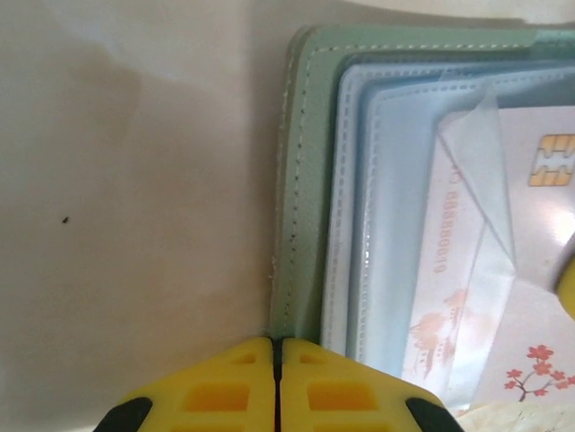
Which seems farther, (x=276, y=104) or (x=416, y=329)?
(x=416, y=329)

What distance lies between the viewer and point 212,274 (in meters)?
0.079

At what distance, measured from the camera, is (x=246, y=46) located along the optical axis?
6.4 centimetres

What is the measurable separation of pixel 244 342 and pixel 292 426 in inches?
1.36

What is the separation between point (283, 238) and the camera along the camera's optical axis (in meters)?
0.079

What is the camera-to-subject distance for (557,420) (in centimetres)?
16.8

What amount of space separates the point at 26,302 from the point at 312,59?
66 millimetres

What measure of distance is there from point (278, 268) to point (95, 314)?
3.7 cm

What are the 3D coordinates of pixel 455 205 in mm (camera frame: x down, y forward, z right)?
(-2, 85, 36)

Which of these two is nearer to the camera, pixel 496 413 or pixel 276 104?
pixel 276 104

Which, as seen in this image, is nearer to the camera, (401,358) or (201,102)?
(201,102)

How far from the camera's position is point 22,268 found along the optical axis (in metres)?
0.065

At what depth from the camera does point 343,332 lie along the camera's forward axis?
0.091 meters

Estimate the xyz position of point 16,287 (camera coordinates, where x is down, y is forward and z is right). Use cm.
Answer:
(1.2, 6.6, -4.7)

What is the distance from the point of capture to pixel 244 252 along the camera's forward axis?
80mm

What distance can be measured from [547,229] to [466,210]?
0.027 meters

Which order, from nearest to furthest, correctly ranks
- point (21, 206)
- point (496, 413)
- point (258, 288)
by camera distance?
point (21, 206) → point (258, 288) → point (496, 413)

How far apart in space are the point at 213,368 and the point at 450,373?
0.070 meters

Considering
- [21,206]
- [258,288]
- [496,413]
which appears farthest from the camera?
[496,413]

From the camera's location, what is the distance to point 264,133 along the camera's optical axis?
7.1 cm

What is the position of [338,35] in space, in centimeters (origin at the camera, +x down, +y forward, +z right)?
(-3.1, 6.7, 0.9)

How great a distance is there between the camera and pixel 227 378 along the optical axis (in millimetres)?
70

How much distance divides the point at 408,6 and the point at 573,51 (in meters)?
0.042
